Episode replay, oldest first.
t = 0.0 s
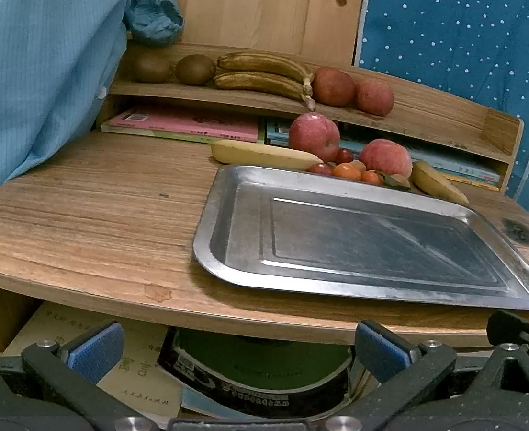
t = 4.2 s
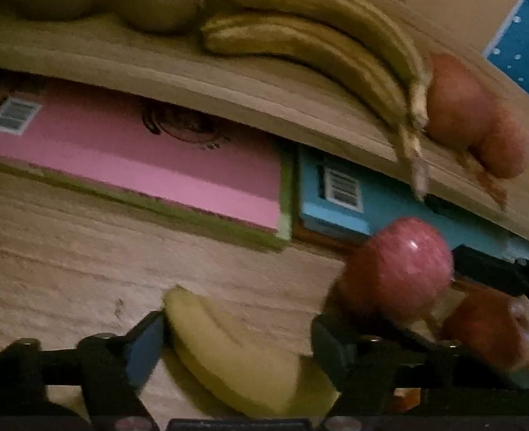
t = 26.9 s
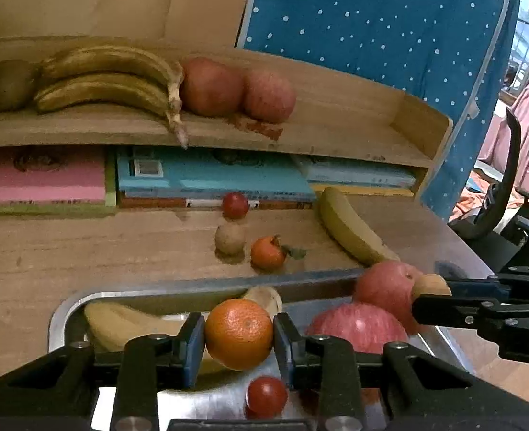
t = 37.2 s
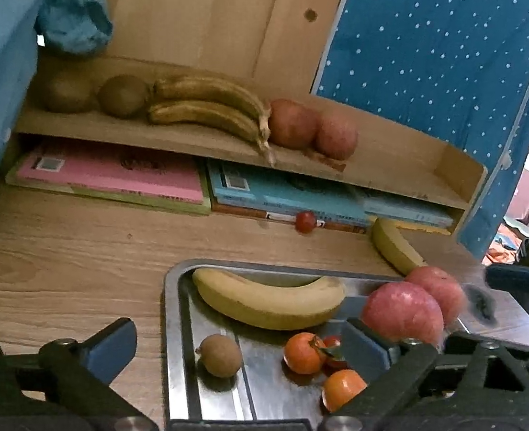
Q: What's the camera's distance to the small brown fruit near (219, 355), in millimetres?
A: 204 millimetres.
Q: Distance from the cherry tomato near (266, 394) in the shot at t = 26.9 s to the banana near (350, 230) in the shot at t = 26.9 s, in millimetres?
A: 200 millimetres.
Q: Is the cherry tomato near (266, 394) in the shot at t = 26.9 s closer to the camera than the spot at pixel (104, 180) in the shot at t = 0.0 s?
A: Yes.
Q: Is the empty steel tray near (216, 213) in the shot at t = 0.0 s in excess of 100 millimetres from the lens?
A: Yes.
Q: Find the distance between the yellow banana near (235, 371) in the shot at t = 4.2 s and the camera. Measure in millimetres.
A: 133 millimetres.
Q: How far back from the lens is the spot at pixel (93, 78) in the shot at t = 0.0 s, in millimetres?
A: 376 millimetres.
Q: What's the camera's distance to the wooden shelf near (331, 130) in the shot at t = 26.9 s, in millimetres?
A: 447 millimetres.
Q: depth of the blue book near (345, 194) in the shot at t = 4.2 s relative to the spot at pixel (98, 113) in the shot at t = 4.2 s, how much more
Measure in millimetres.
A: 30 millimetres.
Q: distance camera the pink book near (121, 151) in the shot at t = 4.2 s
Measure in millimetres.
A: 193 millimetres.
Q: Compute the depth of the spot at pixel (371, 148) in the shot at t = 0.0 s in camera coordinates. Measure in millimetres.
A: 422 millimetres.
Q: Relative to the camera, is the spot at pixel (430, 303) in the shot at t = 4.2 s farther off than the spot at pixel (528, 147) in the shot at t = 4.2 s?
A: No.
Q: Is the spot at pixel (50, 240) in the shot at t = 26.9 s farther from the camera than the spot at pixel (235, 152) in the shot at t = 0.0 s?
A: No.
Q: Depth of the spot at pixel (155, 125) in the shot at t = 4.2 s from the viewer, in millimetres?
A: 215 millimetres.
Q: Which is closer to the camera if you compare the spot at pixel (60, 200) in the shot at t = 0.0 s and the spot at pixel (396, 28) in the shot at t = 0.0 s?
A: The spot at pixel (60, 200) in the shot at t = 0.0 s.
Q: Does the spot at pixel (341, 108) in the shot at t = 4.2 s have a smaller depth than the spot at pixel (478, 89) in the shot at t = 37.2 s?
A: Yes.
